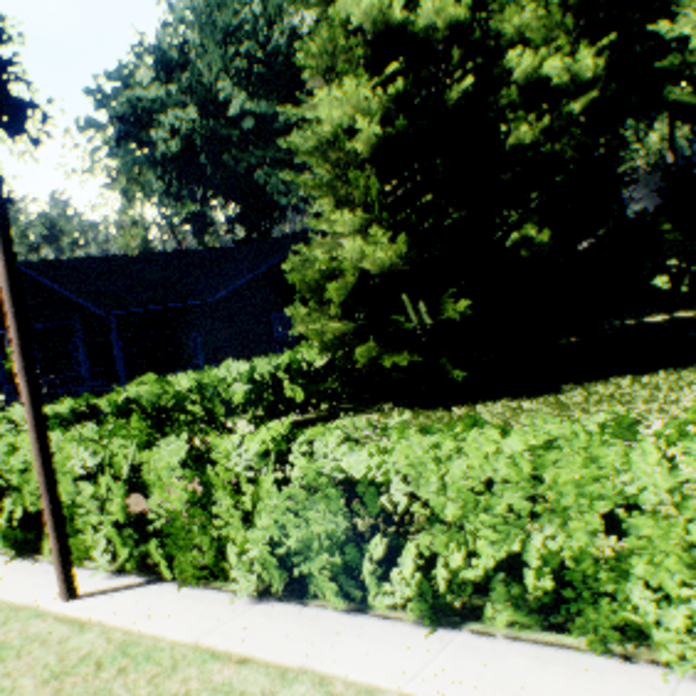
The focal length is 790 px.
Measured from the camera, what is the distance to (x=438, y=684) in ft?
19.5

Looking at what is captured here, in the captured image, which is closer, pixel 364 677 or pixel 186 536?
pixel 364 677

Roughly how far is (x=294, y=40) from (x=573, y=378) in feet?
67.3

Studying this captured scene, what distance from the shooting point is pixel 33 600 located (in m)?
8.72

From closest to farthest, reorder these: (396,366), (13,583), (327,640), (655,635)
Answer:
(655,635), (327,640), (13,583), (396,366)

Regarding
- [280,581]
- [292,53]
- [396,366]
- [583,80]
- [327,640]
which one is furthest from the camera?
[292,53]

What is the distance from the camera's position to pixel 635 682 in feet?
18.8

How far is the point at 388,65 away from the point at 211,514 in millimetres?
14700

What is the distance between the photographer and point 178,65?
41755 mm

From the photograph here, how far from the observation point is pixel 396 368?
2095 centimetres

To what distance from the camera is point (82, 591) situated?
889cm

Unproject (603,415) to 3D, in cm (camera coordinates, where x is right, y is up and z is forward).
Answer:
(217, -63, 704)

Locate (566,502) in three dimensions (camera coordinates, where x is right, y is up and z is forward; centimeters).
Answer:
(165, -122, 617)

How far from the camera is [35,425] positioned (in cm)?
844

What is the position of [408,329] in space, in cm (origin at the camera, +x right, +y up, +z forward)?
(137, 33, 1940)

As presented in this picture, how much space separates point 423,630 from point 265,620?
5.23ft

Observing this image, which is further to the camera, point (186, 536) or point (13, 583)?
point (13, 583)

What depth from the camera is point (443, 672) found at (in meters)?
6.14

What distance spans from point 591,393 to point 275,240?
18368 millimetres

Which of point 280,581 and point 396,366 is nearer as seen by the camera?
point 280,581

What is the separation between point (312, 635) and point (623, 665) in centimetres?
265

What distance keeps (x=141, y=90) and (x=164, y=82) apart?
373cm

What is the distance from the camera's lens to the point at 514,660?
6234 millimetres
